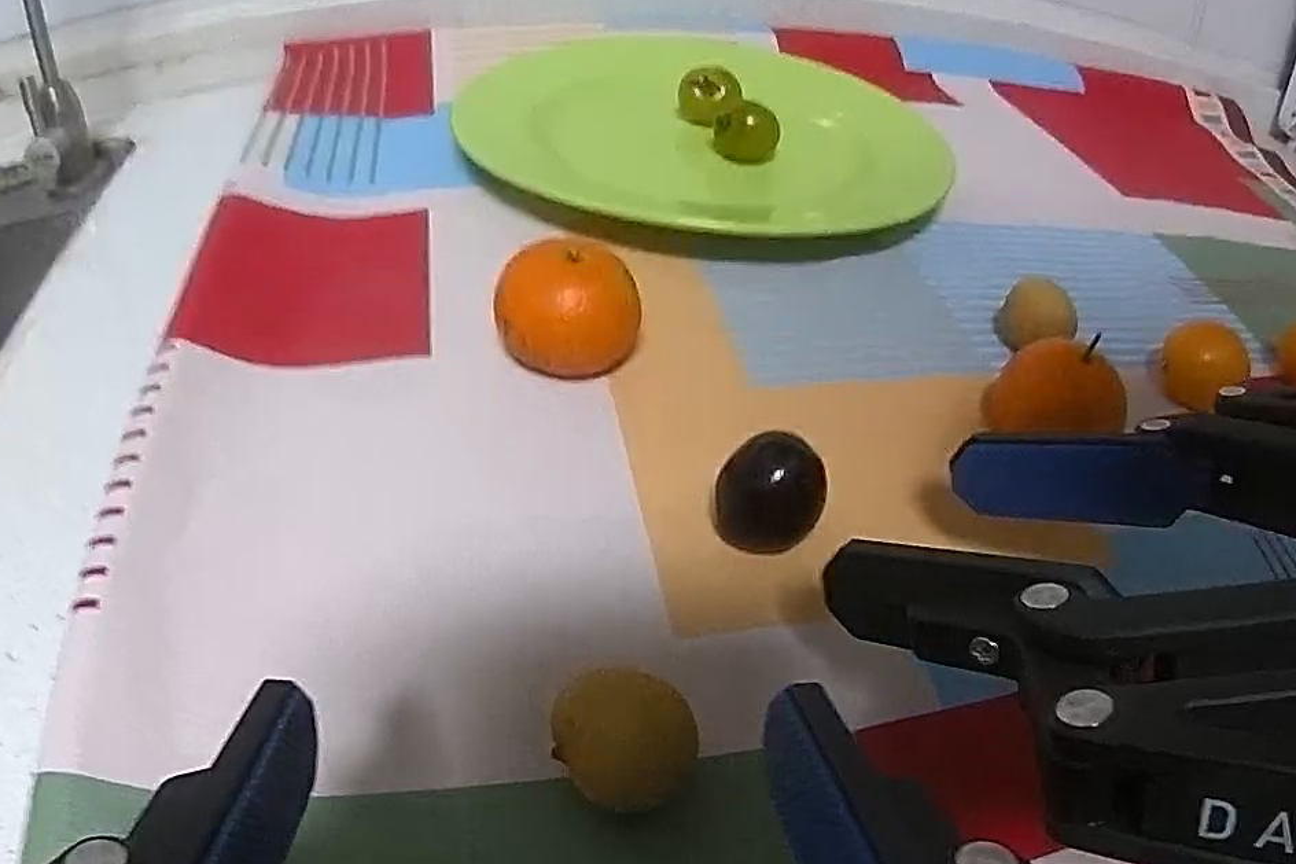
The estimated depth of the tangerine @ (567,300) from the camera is 22 cm.
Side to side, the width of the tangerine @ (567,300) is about 4 cm.
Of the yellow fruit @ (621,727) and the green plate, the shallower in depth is the yellow fruit.
